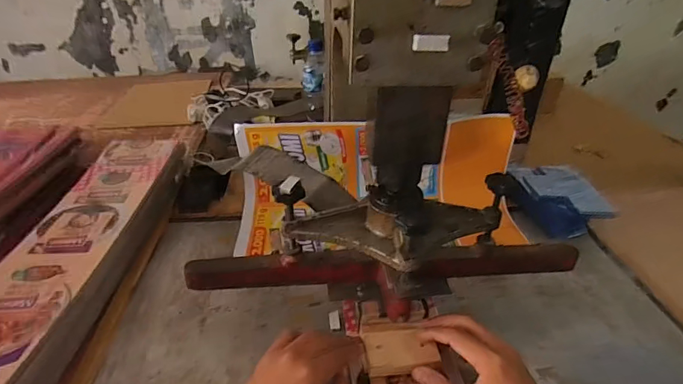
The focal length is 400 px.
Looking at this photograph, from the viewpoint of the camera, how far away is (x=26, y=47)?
1.68 meters

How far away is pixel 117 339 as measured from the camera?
1.572 feet

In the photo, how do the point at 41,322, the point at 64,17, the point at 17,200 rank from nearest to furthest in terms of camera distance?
the point at 41,322 → the point at 17,200 → the point at 64,17

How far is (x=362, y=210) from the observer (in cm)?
45.7

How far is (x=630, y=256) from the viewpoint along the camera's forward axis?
715 millimetres

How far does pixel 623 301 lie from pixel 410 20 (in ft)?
1.65

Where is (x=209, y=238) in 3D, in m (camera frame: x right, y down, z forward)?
(-0.216, 0.076, 0.651)

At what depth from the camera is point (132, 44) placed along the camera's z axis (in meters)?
1.70

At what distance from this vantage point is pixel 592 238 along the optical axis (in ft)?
2.19

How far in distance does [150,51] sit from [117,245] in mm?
1451

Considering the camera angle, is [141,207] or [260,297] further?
[141,207]

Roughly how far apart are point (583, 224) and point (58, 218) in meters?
0.82

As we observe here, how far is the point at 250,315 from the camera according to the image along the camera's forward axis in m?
0.52

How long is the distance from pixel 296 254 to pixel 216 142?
1.497 feet

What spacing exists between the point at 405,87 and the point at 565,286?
41.5 cm

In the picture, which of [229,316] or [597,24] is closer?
[229,316]

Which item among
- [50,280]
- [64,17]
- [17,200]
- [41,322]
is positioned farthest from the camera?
[64,17]

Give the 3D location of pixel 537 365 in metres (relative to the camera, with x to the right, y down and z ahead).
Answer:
(0.232, 0.205, 0.471)

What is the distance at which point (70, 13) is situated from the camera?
1634 mm

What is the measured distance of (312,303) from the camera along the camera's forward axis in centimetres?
53.8

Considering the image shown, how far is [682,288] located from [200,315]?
70.4 centimetres

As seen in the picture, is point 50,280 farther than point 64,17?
No

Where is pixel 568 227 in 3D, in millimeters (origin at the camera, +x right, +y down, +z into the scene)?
(379, 60, 666)
